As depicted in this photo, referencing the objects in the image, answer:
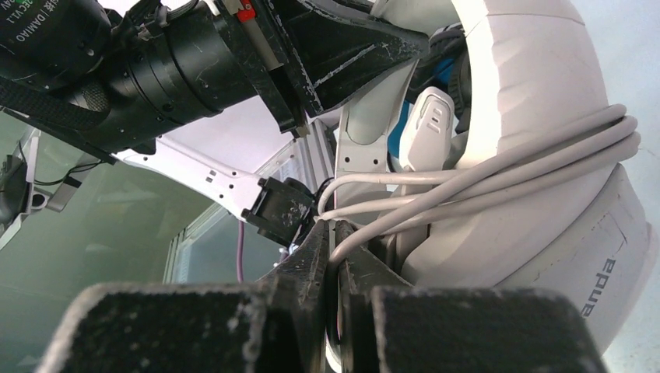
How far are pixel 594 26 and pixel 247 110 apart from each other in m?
0.592

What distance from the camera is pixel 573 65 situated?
10.7 centimetres

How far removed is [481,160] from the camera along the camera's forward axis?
108 millimetres

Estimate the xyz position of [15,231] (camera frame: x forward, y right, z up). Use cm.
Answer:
(51.9, -49.7, -6.9)

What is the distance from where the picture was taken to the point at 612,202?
107 millimetres

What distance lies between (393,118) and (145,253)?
55.73 inches

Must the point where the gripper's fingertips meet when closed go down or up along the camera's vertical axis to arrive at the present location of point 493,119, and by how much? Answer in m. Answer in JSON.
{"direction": "up", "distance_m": 0.040}

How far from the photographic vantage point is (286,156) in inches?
30.02

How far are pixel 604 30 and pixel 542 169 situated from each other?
0.444 meters

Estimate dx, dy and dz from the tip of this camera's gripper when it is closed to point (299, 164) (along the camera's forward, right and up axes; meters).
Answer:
(0.560, -0.070, 0.066)

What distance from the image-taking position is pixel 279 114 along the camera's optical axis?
0.191 metres

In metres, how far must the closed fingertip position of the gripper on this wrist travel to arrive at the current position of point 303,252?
0.046

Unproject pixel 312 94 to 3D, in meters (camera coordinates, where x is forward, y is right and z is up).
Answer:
(0.196, -0.012, 0.054)

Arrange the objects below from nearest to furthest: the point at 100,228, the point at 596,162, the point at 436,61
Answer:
the point at 596,162 → the point at 436,61 → the point at 100,228

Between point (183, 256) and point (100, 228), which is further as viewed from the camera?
point (100, 228)

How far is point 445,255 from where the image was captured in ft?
0.363

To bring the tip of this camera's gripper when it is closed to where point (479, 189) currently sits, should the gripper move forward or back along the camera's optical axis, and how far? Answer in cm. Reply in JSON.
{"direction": "back", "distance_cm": 4.6}

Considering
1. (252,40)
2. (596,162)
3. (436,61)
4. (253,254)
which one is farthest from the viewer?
(253,254)

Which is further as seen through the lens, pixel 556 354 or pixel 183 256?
pixel 183 256

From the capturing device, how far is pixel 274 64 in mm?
169

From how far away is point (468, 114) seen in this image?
392 mm

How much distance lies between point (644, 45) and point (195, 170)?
0.546 meters

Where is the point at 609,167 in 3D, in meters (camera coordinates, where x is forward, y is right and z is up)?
(0.105, 0.088, 0.006)

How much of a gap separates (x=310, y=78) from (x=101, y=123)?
120mm

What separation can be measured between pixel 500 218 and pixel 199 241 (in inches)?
34.03

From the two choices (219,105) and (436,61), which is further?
(436,61)

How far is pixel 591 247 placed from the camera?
0.106 meters
